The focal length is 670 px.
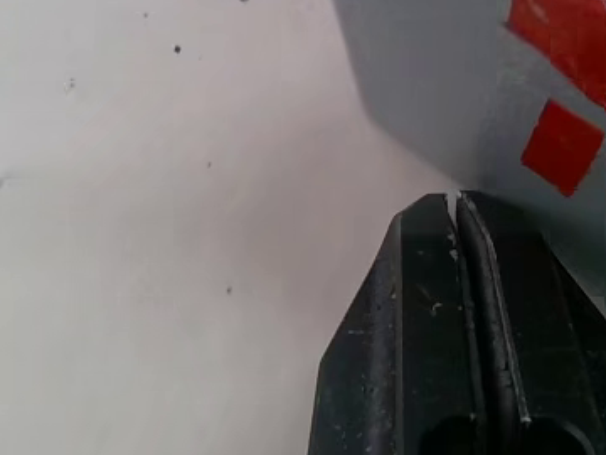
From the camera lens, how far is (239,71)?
4.43 inches

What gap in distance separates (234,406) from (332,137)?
4.2cm

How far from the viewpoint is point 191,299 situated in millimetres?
101

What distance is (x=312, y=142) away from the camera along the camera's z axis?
0.348 ft

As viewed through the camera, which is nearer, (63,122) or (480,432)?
(480,432)

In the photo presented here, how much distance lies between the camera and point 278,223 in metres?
0.102

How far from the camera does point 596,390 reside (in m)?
0.059

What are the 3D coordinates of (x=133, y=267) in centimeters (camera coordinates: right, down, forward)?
(-2.5, 0.6, 10.4)

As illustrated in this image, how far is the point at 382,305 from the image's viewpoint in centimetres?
7.2

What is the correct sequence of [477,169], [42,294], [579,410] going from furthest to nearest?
[42,294]
[477,169]
[579,410]

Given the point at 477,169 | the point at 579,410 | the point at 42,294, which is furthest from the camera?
the point at 42,294

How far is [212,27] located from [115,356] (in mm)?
57

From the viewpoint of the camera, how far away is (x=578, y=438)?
0.181 ft

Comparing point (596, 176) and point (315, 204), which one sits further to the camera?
point (315, 204)

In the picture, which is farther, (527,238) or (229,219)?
(229,219)

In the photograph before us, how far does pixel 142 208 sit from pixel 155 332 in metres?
0.020

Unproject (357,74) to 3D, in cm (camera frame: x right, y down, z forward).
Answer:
(0.8, -2.2, 9.2)

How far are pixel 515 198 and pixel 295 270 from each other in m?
0.034

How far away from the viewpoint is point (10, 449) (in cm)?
9.8

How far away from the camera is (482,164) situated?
8.2 cm

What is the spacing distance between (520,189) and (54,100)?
80 millimetres

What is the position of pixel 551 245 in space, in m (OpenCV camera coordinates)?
(0.032, 0.002, 0.084)
